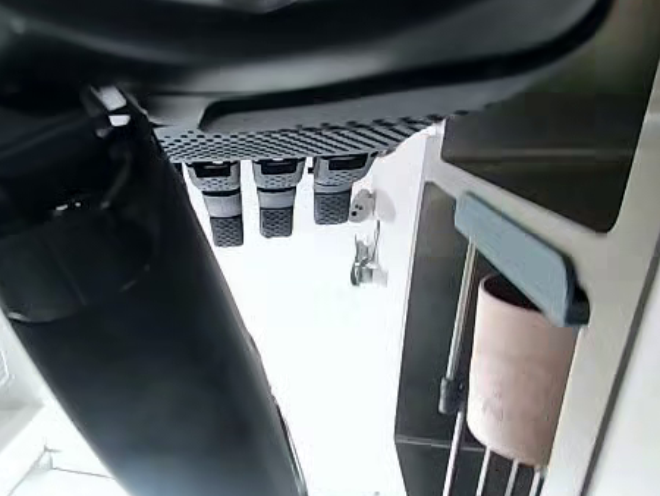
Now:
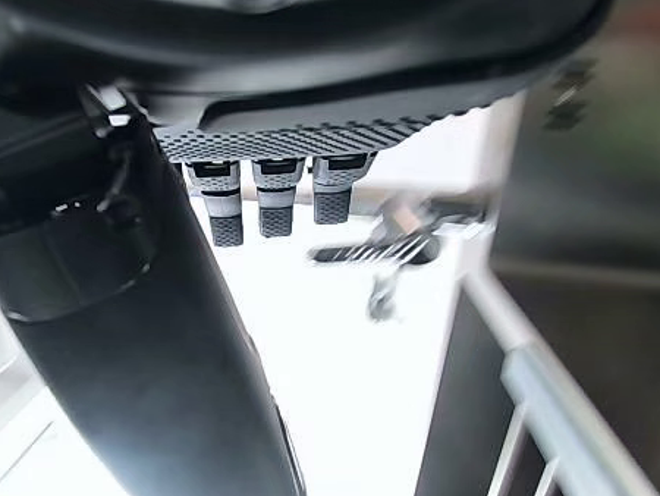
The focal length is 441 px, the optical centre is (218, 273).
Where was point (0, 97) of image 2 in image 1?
on the gripper
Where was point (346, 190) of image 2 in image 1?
on the gripper
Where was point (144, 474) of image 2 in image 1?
on the gripper
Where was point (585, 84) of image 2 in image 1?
hidden
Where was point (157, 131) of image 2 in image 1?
on the gripper
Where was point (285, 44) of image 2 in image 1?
on the gripper
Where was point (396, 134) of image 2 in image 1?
on the gripper
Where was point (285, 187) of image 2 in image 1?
on the gripper
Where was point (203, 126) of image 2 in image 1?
on the gripper
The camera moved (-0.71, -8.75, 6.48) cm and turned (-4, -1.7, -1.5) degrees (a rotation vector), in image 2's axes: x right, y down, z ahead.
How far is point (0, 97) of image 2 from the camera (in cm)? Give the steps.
Match in image 1: it moves with the camera, so can't triangulate
Depth by eye: about 5.2 cm
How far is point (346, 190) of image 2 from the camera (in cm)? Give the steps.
Match in image 1: it moves with the camera, so can't triangulate
Depth by eye: about 16.4 cm
